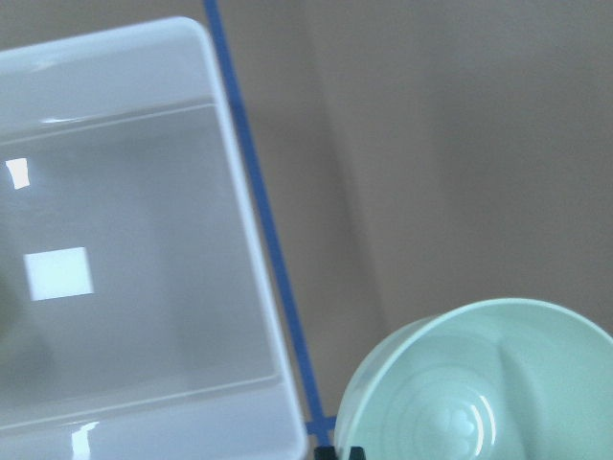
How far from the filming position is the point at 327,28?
33.0 centimetres

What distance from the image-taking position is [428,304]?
1.102 ft

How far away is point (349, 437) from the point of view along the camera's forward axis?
16.1 centimetres

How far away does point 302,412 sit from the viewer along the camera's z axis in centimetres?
33.4

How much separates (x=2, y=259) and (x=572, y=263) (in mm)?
426

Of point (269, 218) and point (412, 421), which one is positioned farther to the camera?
point (269, 218)

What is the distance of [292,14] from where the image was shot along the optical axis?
0.33 metres

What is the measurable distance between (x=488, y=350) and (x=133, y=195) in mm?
257

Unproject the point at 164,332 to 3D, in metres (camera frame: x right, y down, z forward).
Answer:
(-0.106, 0.074, 0.330)

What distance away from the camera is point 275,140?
33.0 centimetres

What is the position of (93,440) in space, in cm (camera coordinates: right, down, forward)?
(-15.8, 15.4, 32.9)

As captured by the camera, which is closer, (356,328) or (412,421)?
(412,421)

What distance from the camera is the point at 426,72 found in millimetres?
332

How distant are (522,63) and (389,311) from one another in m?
0.21

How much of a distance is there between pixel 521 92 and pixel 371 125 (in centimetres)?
11.6

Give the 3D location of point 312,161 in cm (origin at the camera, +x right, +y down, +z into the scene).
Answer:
(0.4, -5.3, 33.1)

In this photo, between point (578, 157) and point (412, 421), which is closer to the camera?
point (412, 421)

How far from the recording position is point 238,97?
32.8 cm

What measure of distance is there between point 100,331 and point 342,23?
11.40 inches

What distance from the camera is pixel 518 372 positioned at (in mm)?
208

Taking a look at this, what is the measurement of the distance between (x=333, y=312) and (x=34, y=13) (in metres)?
0.31
